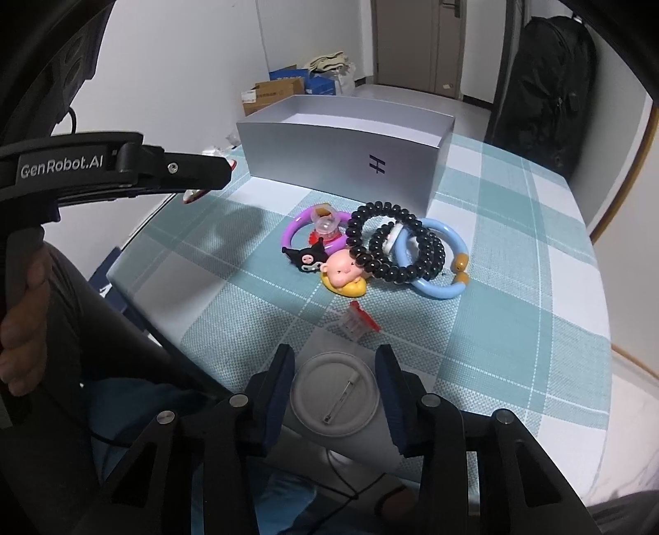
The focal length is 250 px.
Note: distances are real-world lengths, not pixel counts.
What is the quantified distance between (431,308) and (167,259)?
0.202m

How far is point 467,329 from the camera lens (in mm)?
130

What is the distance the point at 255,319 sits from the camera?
143 millimetres

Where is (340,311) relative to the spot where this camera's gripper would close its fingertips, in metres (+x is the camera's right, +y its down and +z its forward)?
(0.001, -0.022, 0.014)

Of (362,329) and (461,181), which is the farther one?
(461,181)

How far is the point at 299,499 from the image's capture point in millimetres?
187

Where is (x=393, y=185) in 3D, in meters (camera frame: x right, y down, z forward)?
(0.042, -0.073, 0.171)

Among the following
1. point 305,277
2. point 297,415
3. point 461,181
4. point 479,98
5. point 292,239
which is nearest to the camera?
point 297,415

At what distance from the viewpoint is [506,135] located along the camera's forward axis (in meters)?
0.369

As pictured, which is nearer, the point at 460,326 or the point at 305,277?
the point at 460,326

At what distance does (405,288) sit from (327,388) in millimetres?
75

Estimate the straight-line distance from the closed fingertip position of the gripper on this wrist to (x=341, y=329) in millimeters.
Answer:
15

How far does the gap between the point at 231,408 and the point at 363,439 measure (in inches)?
2.59

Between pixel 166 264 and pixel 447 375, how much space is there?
0.705 feet

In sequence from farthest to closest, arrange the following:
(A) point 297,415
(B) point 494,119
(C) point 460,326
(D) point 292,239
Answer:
(B) point 494,119
(D) point 292,239
(C) point 460,326
(A) point 297,415

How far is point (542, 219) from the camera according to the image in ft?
0.593

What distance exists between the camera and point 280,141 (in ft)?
0.605

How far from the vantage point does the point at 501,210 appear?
189 mm

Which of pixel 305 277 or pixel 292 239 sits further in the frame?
pixel 292 239

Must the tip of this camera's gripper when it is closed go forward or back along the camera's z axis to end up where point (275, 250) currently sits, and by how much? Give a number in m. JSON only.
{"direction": "forward", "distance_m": 0.045}

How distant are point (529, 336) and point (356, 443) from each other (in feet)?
0.395

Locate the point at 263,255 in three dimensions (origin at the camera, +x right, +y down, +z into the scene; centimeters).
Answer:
(-5.0, -2.1, 17.2)

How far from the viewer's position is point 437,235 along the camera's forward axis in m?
0.171

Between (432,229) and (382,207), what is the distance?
1.95 inches

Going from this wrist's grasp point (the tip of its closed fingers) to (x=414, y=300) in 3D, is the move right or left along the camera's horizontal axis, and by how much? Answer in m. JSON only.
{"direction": "right", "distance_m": 0.045}

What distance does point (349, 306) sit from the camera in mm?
140

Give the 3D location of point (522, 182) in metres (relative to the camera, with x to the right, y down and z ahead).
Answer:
(0.216, -0.120, 0.217)
